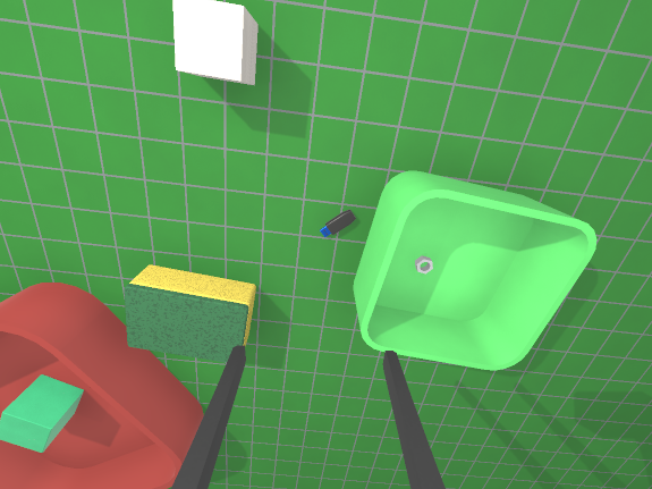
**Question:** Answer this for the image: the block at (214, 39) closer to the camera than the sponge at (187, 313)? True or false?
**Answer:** True

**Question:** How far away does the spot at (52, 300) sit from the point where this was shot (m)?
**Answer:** About 0.250 m

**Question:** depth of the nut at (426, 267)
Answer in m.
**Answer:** About 0.262 m

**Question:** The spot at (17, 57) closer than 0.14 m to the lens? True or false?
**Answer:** False

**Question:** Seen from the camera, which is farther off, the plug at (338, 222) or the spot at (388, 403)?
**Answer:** The spot at (388, 403)

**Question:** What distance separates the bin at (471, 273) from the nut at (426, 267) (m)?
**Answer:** About 0.042 m

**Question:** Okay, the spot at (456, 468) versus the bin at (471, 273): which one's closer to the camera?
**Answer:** The bin at (471, 273)

